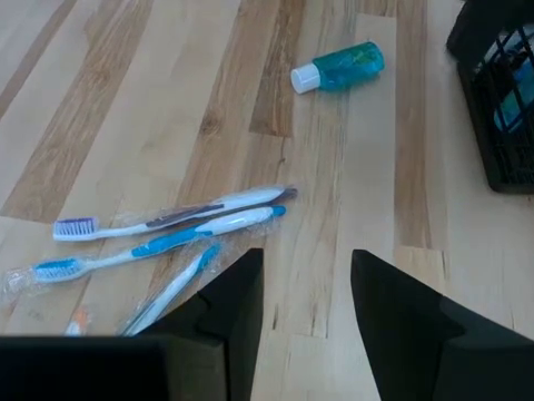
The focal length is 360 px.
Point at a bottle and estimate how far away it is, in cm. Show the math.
Location: (352, 66)
Edge pixels: (292, 85), (381, 57)
Apparent size = sqrt((381 - 292)^2 + (85 - 57)^2) = 93 px
Physical size: about 9.2 cm
Depth = focal length * physical size / apparent size = 360 * 9.2 / 93 = 35.6 cm
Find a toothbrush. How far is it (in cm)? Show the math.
Location: (59, 271)
Edge pixels: (34, 277), (285, 212)
Apparent size = sqrt((285 - 34)^2 + (277 - 212)^2) = 259 px
Physical size: about 18.5 cm
Depth = focal length * physical size / apparent size = 360 * 18.5 / 259 = 25.7 cm
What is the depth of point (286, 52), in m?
0.371
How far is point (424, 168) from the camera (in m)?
0.314
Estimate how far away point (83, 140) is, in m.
0.315
